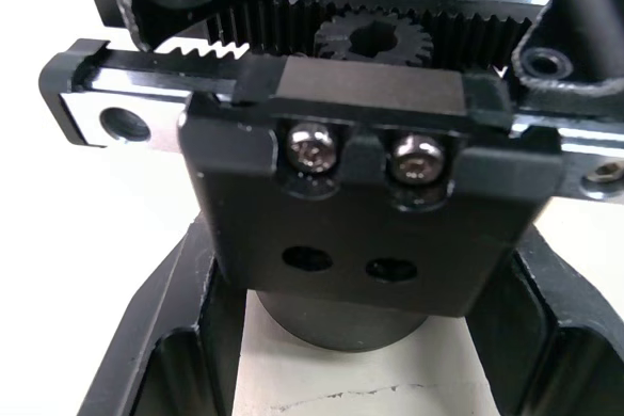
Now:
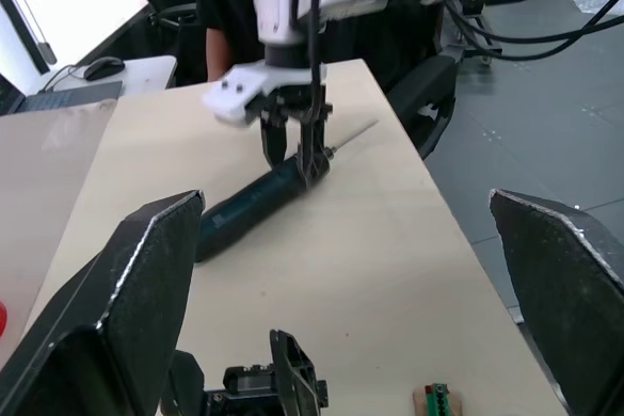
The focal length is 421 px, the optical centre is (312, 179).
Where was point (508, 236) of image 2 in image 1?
on the gripper
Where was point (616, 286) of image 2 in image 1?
on the gripper
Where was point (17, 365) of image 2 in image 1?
on the gripper
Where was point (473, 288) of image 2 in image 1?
out of view
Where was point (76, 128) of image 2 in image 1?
out of view
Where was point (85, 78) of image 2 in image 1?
out of view
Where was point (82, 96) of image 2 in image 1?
out of view
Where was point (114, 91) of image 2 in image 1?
out of view
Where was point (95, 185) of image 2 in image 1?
out of view
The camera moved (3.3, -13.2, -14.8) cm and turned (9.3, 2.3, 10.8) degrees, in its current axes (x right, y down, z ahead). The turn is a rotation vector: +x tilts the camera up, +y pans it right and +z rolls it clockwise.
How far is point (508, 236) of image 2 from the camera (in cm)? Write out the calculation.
Match in image 1: it moves with the camera, so can't triangulate
Depth by eye ≈ 9.6 cm
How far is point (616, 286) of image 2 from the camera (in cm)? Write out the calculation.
Match in image 1: it moves with the camera, so can't triangulate
Depth by eye ≈ 6.2 cm
